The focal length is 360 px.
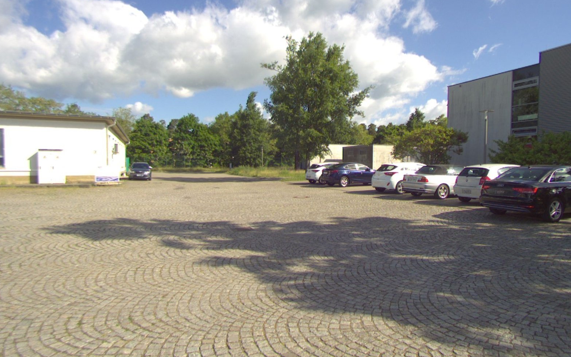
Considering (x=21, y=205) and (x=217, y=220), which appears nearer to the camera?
(x=217, y=220)

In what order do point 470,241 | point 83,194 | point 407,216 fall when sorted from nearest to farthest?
point 470,241
point 407,216
point 83,194

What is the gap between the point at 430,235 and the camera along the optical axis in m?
7.84

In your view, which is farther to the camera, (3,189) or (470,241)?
(3,189)

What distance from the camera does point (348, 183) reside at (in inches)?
951

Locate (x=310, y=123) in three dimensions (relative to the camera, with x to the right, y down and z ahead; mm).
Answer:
(1916, -4084, 27516)

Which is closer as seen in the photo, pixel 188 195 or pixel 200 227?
pixel 200 227

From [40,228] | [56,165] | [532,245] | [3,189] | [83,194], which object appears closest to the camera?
[532,245]

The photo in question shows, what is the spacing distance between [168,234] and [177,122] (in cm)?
7012

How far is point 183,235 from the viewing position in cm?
831

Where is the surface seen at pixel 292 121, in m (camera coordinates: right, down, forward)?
(0.58, -4.27, 28.14)

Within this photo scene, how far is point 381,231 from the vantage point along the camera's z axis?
8603mm

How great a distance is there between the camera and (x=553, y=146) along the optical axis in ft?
60.5

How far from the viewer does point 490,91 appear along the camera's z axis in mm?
27671

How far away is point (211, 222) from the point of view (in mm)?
10376

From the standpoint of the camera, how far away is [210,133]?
249 feet

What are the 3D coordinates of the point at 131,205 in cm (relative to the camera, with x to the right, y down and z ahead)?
(-566, 98, 1345)

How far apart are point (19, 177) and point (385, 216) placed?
22.1 m

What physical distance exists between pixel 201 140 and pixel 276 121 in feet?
156

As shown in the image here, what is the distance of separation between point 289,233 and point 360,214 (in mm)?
3451

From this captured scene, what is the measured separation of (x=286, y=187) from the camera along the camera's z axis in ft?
73.2

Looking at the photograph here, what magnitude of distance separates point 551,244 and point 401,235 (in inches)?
110

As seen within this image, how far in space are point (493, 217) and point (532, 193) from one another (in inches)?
55.2
